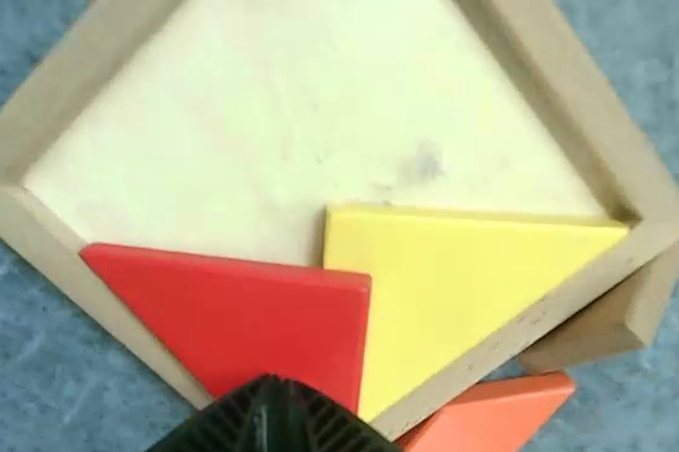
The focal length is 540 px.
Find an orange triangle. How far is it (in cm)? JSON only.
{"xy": [480, 429], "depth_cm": 14.1}
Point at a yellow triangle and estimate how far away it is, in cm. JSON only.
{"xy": [445, 271], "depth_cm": 12.5}
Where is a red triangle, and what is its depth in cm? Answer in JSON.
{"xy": [234, 320], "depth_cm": 12.3}
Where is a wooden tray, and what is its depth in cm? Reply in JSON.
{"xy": [35, 100], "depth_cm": 11.3}
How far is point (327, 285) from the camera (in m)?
0.116
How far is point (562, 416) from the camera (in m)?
0.149
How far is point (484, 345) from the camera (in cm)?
13.2
